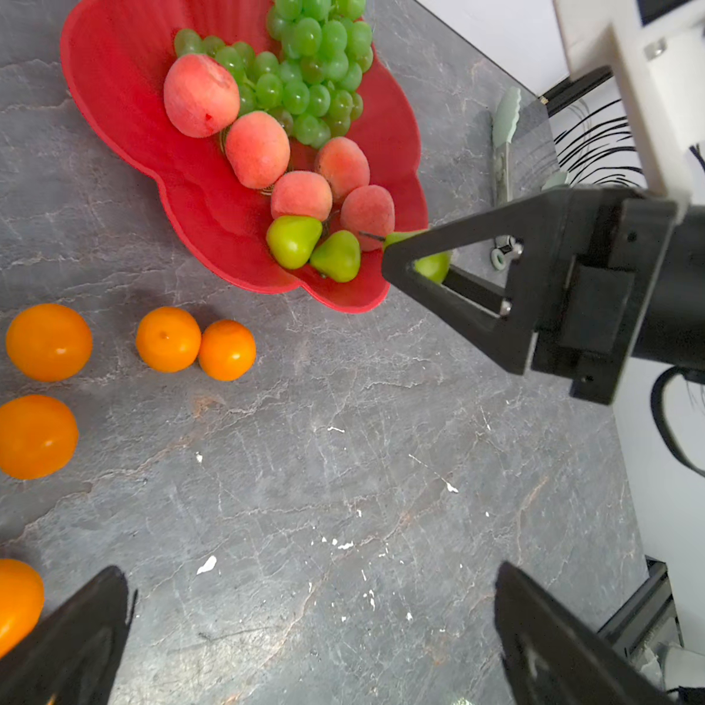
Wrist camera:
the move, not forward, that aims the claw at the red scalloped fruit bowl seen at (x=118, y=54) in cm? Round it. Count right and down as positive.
(-10, -13)

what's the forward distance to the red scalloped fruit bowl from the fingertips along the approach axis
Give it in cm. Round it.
20

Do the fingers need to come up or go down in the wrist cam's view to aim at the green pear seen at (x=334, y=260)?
up

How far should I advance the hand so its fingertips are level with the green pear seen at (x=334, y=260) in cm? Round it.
19

